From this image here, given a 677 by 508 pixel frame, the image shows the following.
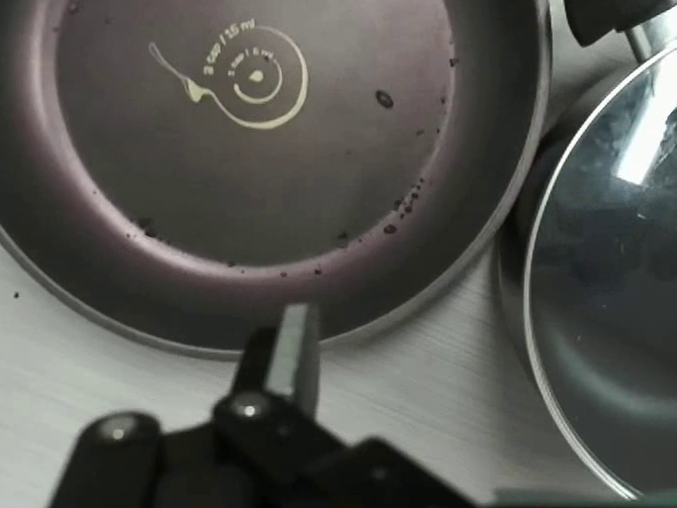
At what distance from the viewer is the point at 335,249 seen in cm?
44.7

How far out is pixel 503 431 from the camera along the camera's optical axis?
0.446 meters

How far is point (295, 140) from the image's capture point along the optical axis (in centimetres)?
44.0

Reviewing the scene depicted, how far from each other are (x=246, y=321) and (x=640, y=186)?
227 mm

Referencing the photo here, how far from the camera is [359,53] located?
16.99 inches

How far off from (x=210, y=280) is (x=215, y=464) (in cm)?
34.1

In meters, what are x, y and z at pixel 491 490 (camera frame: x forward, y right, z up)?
(0.452, 0.096, -0.149)

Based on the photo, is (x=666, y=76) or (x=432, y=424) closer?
(x=666, y=76)

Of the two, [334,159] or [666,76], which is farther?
[334,159]

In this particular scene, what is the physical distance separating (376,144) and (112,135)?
0.157 m

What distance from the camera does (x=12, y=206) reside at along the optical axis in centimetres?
39.4

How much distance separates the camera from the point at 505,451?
17.61 inches

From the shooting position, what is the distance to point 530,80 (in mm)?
385

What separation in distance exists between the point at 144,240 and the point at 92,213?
0.108ft

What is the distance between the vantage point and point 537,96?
0.378 metres

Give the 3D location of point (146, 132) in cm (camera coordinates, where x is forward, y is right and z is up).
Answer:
(43.9, -11.3, 7.3)

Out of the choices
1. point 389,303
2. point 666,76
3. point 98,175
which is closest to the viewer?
point 666,76

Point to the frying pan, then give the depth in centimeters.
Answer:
[247, 190], 44.4 centimeters
